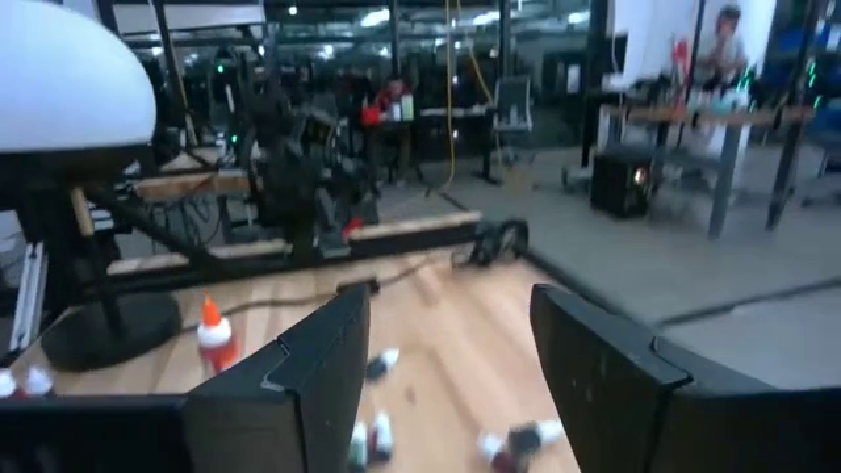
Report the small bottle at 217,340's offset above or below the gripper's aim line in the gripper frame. down: 17.4 cm
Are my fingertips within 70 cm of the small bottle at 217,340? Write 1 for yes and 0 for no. 1
